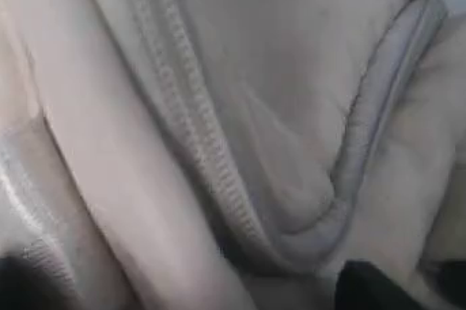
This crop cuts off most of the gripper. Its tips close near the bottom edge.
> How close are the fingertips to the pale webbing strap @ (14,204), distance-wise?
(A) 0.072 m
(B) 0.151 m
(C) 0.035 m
(C)
